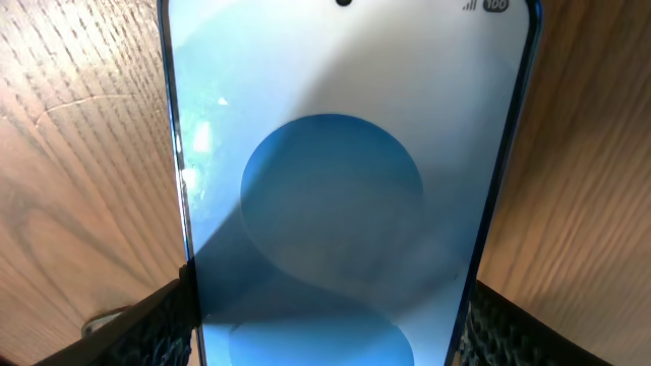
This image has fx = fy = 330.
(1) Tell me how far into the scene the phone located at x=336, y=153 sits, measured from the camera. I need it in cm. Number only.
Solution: 7.4
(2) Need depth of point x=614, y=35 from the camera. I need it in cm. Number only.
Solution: 12.5
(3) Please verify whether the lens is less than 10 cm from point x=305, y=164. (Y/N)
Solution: Y
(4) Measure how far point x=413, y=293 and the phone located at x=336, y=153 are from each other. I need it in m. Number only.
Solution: 0.042
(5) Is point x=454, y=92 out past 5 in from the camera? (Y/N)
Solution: N
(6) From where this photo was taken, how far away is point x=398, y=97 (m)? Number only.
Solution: 0.069
